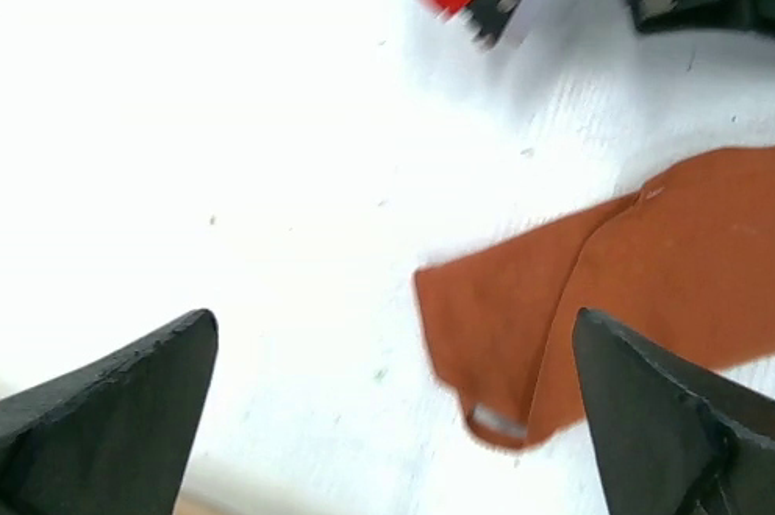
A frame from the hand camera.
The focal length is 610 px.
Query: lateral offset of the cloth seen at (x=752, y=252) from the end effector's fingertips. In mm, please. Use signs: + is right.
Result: 142
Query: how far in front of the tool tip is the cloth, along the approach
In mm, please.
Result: 75
